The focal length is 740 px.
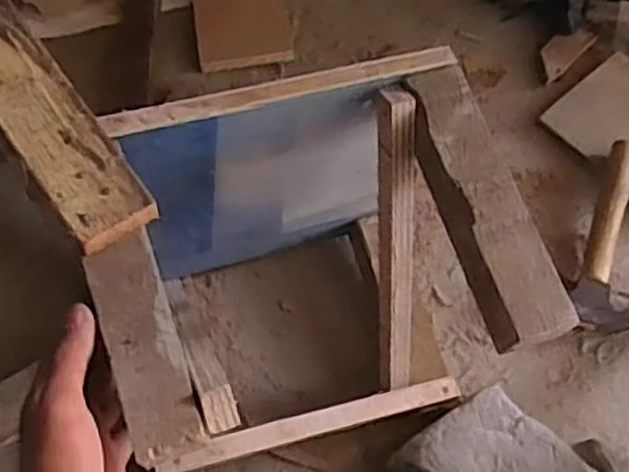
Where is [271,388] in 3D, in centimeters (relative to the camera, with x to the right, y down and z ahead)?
(-4.2, 14.8, 71.9)

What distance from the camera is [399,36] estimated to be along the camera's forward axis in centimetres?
92.9

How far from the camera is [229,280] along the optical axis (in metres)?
0.776

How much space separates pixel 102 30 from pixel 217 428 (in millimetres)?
665

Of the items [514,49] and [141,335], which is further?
[514,49]

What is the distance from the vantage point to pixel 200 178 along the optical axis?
0.562 meters

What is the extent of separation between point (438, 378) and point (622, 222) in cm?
28.4

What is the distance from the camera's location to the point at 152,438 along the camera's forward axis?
40.6 centimetres

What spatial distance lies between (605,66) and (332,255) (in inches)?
16.13

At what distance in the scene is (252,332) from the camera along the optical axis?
75.1 centimetres

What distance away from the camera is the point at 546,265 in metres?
0.458

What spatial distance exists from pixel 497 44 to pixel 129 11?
452 mm

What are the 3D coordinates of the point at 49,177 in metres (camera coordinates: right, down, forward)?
(-0.153, -0.034, 0.434)

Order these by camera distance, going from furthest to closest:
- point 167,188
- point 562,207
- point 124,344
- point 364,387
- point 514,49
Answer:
point 514,49 → point 562,207 → point 364,387 → point 167,188 → point 124,344

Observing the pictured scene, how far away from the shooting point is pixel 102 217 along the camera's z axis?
16.88 inches

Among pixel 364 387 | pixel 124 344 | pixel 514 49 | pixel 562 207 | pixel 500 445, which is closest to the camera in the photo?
pixel 124 344

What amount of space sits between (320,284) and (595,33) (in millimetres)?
467

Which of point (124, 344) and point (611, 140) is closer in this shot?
point (124, 344)

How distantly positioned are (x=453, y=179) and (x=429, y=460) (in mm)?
269

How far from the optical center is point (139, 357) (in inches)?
16.59

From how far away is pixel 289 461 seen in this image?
26.88 inches

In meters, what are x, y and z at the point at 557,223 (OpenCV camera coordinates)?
(0.262, -0.013, 0.792)

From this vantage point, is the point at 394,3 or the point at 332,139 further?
the point at 394,3
